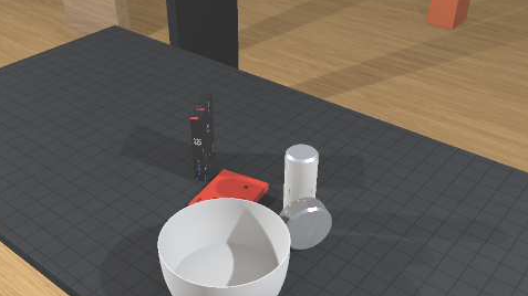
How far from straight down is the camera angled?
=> 57°
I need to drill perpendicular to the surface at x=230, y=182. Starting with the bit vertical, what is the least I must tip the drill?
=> 0°
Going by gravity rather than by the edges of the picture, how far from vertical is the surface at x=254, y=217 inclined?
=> 3°
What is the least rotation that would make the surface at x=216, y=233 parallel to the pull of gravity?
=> 14°
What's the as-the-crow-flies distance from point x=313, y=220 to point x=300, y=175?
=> 3 in
